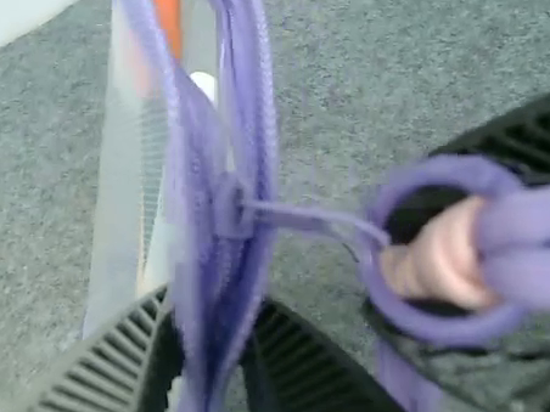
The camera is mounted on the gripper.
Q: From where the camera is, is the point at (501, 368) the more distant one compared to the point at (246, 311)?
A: No.
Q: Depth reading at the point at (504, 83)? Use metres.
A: 0.41m.
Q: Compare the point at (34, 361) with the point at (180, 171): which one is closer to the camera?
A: The point at (180, 171).
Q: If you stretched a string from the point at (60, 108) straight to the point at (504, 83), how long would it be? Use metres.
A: 0.33m.
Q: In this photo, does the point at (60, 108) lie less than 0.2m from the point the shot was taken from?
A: No.
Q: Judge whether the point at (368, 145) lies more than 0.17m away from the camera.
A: Yes.
